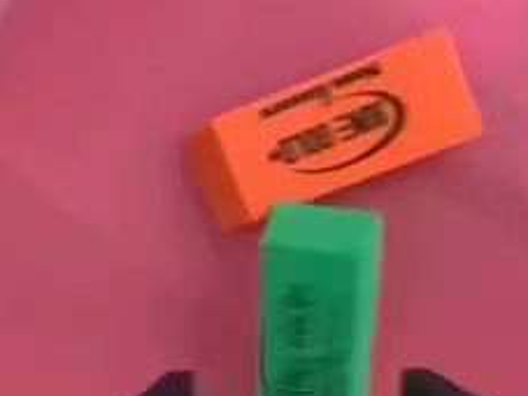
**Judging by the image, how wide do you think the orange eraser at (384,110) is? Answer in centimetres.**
2.0 centimetres

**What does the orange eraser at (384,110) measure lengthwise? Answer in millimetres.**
51 millimetres

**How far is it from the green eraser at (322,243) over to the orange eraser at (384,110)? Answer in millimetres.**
28 millimetres

